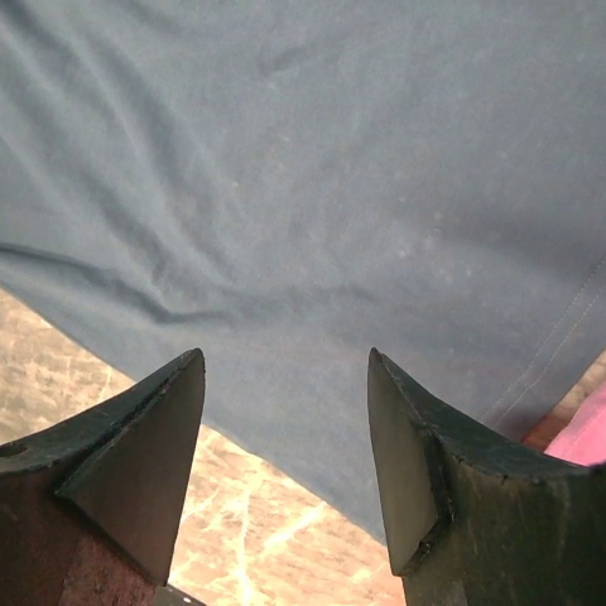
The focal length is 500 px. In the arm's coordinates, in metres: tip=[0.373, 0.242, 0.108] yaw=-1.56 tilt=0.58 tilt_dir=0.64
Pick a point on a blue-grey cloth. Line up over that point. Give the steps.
Blue-grey cloth: at (284, 188)
Spot straight below the gripper: (365, 263)
Error right in the picture ~ -0.039 m
Error up in the picture ~ 0.031 m
Picture right, in the arm's axes = (cos(yaw), sin(yaw)) = (cos(-1.56), sin(-1.56)) = (0.011, -1.000)
Picture up, in the arm's axes = (-sin(yaw), cos(yaw)) = (1.000, 0.011)
Move = error right * picture right + error up * picture up = -0.039 * (0.011, -1.000) + 0.031 * (1.000, 0.011) = (0.031, 0.039) m
Target = tip + move = (0.373, 0.242) + (0.031, 0.039) = (0.404, 0.281) m
Length of the move = sqrt(0.031**2 + 0.039**2) = 0.050 m
Lined up already (within 0.02 m)? 0.050 >= 0.02, so no
